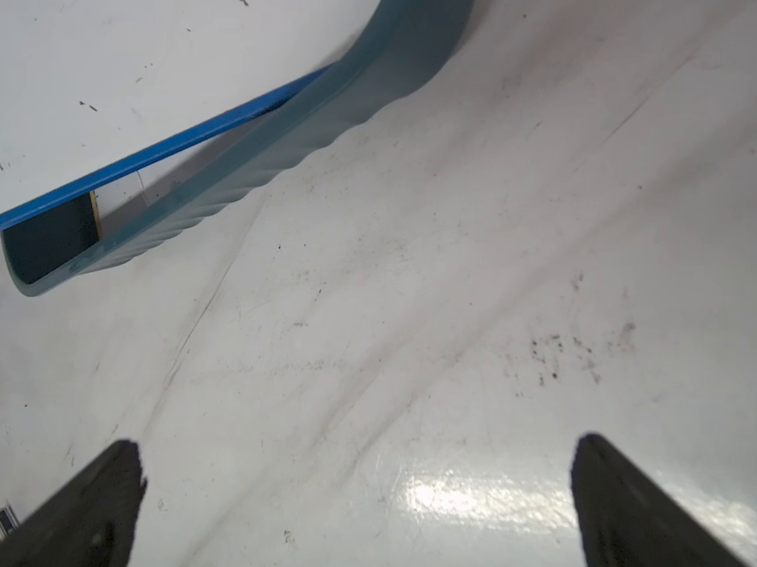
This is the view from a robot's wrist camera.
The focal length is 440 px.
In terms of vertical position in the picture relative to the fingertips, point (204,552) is further down.
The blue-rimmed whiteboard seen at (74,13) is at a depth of 19.7 cm.
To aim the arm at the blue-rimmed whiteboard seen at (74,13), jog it 12.5 cm to the left and 7.8 cm up.
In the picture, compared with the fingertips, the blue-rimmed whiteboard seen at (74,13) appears higher.
